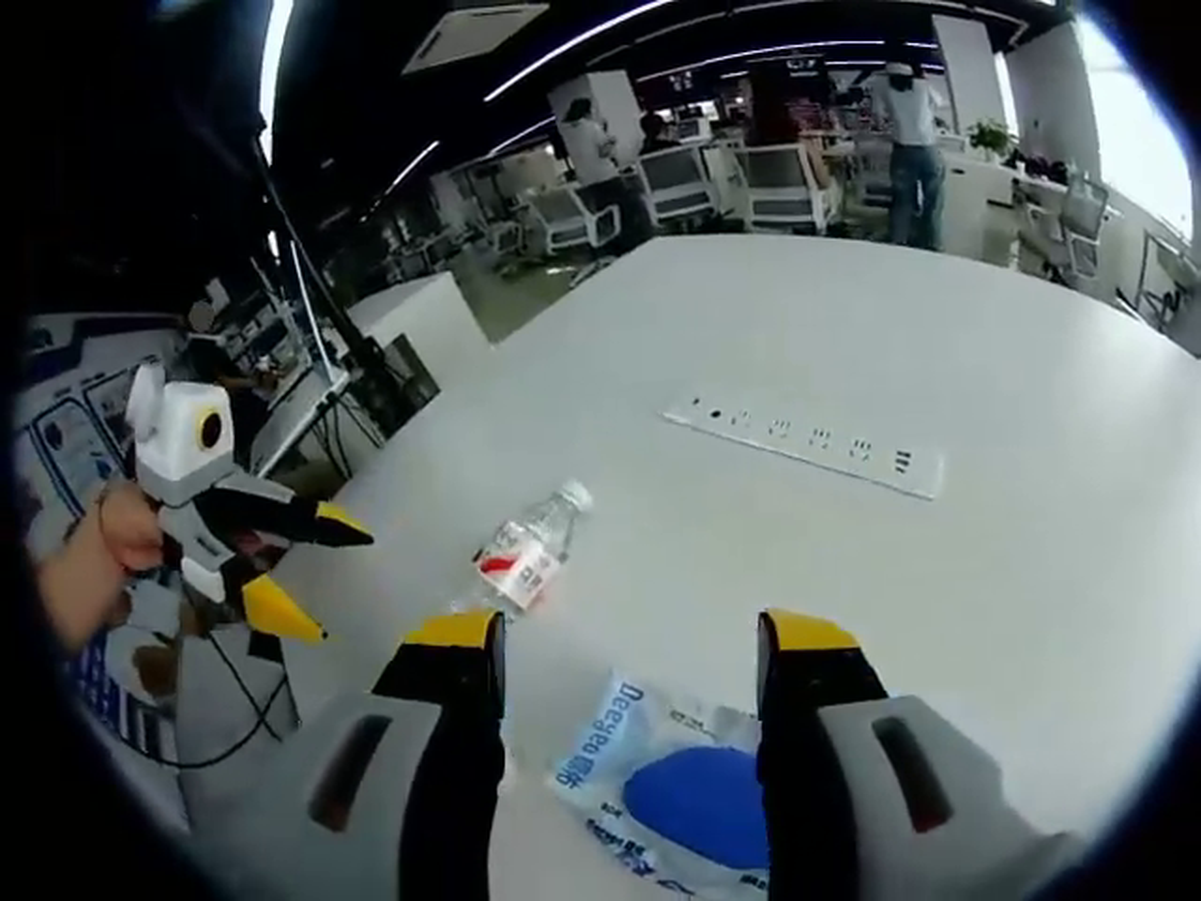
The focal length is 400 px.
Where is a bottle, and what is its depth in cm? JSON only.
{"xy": [522, 558], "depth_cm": 28.9}
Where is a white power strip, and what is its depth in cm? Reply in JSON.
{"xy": [903, 468], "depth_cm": 28.1}
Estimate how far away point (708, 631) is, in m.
0.251
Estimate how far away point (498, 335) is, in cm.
291.6
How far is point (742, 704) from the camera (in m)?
0.204
